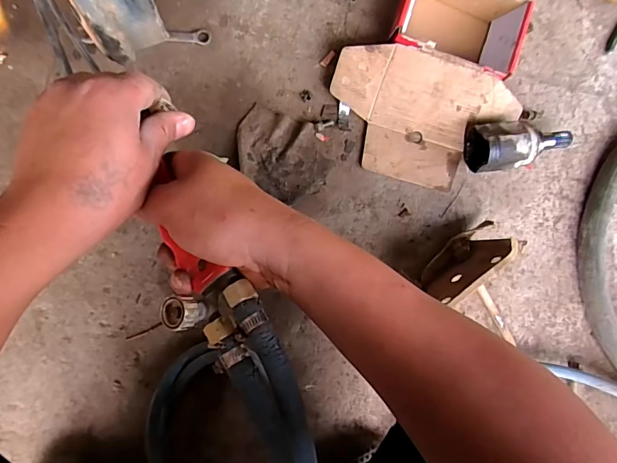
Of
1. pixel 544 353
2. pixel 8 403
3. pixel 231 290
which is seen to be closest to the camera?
pixel 231 290

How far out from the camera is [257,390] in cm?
26.6

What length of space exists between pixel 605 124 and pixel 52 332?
0.927 metres

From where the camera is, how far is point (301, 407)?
27.1 centimetres

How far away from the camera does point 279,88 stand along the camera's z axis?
640 millimetres

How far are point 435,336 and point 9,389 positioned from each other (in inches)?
24.05

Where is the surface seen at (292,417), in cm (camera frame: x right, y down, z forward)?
(-1.0, 12.0, 26.8)

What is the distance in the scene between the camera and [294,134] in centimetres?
64.8

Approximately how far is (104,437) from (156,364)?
12.1cm

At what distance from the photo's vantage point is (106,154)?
0.768 feet

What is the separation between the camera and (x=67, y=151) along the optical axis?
0.745 feet

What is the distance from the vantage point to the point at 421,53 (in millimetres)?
600

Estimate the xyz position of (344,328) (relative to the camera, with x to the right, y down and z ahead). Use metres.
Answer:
(0.022, 0.060, 0.253)

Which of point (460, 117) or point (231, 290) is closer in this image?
point (231, 290)

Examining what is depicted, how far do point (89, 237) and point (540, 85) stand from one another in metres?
0.726

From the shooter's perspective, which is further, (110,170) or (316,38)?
(316,38)

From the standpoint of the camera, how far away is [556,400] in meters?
0.216

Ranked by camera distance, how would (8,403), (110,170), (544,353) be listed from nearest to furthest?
1. (110,170)
2. (8,403)
3. (544,353)

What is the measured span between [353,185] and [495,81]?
26.0cm

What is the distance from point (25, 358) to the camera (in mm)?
574

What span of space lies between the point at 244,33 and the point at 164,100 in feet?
1.281

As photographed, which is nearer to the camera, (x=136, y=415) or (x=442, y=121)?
(x=136, y=415)

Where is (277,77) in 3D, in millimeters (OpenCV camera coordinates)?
(-48, -239, 640)
